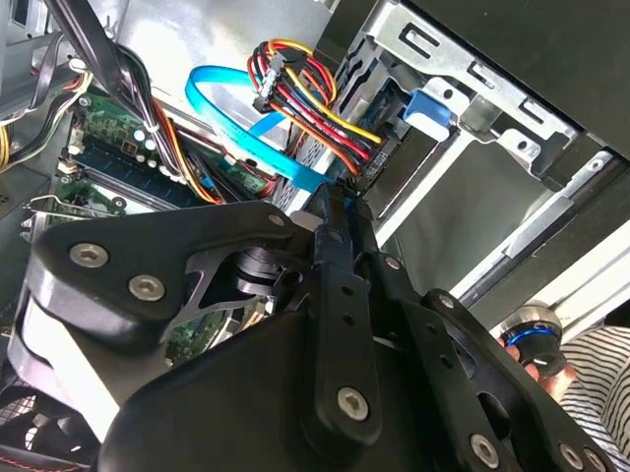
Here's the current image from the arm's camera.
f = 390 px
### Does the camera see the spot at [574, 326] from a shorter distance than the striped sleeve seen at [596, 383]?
yep

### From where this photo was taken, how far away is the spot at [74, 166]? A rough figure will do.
291 mm

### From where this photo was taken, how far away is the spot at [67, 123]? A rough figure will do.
291 mm

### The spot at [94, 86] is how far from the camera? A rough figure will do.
279 mm

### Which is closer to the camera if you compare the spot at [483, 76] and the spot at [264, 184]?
the spot at [483, 76]

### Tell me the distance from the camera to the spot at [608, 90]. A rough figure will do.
116 mm

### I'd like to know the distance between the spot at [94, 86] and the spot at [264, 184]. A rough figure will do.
148 mm

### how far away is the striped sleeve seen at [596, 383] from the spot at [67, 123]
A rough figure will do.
836 mm

